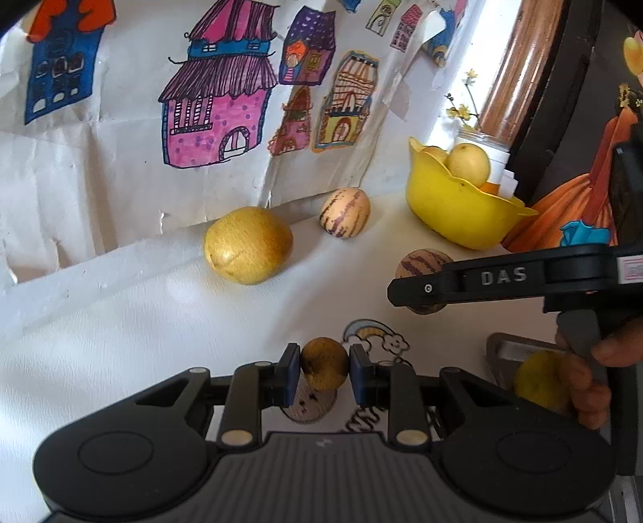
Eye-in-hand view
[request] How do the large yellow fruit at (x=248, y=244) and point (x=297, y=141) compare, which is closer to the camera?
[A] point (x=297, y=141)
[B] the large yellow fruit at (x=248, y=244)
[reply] B
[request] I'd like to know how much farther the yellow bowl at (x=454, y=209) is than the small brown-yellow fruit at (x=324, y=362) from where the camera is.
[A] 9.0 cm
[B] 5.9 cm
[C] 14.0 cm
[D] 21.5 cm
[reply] D
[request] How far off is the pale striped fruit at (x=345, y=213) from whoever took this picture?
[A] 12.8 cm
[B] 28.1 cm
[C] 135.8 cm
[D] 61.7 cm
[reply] B
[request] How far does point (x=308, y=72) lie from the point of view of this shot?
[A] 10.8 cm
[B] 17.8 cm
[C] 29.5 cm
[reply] B
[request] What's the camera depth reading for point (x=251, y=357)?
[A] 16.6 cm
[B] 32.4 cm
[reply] A
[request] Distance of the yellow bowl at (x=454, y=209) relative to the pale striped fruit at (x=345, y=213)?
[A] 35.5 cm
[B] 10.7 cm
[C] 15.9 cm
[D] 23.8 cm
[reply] C
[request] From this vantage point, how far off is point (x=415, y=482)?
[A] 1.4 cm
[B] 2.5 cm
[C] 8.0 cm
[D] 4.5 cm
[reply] D
